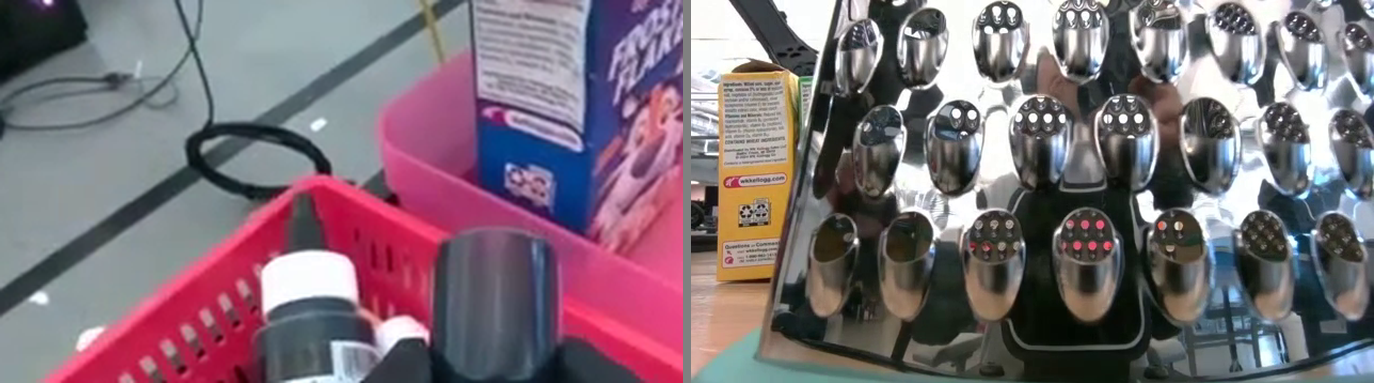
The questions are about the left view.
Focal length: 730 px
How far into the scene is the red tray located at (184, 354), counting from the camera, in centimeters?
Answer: Approx. 21.5 cm
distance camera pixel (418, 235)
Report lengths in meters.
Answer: Approx. 0.211 m
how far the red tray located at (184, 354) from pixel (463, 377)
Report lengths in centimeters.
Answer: Approx. 13.8 cm
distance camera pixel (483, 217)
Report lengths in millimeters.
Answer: Approx. 207 mm
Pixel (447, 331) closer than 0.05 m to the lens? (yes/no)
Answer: No
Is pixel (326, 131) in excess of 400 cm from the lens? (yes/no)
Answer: No
